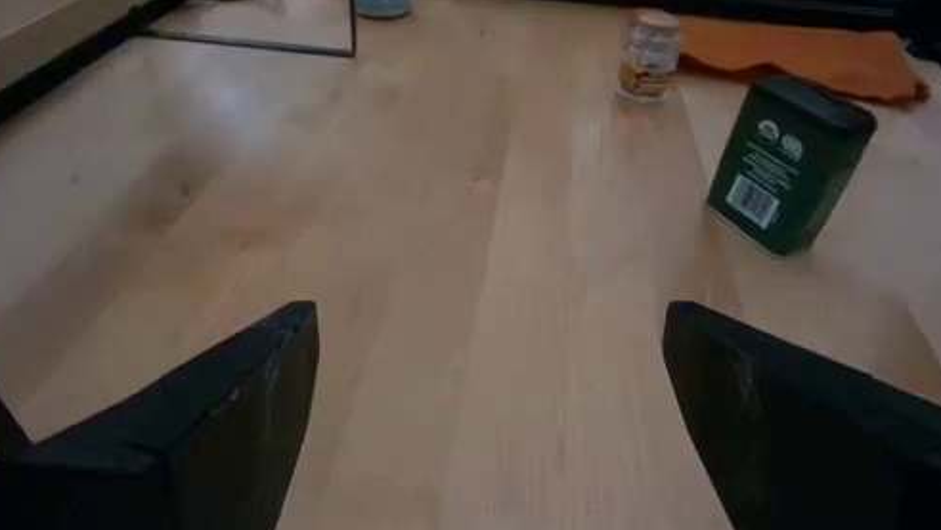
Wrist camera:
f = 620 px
(1) What distance along the pointing axis separates the jaws from the dark green tin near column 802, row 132? Tell me briefly.
Solution: Looks like 213 millimeters.
(2) left or right for the dark green tin
Tell me briefly.
Solution: right
